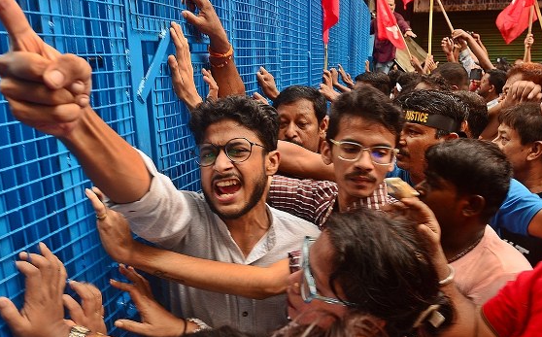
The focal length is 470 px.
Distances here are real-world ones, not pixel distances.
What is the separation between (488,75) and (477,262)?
470cm

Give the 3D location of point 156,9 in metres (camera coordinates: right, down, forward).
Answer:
(-0.42, -0.58, 1.74)

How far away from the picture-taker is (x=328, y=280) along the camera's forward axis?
1.17m

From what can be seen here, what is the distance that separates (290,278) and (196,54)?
1212 mm

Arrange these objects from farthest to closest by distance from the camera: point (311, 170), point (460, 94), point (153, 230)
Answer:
1. point (460, 94)
2. point (311, 170)
3. point (153, 230)

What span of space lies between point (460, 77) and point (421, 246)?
419 cm

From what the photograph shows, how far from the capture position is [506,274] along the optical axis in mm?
1617

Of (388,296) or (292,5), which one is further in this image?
(292,5)

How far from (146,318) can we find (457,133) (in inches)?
73.6

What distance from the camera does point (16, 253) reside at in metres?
1.10

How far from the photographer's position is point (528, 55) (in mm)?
6553

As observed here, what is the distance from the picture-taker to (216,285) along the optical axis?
1424 millimetres

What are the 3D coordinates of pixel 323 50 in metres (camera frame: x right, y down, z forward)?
(0.62, -1.39, 5.61)

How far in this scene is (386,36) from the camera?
21.3 feet

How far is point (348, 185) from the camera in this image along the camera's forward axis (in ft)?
6.25

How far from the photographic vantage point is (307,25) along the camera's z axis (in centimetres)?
474

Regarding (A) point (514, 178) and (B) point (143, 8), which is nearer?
(B) point (143, 8)

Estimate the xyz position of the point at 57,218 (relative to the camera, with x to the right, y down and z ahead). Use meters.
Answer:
(-0.57, 0.13, 1.25)

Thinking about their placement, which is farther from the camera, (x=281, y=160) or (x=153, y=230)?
(x=281, y=160)

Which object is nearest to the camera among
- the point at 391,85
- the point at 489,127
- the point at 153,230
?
the point at 153,230

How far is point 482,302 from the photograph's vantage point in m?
1.60

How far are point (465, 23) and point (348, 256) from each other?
15900 millimetres

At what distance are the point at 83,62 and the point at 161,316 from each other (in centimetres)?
88
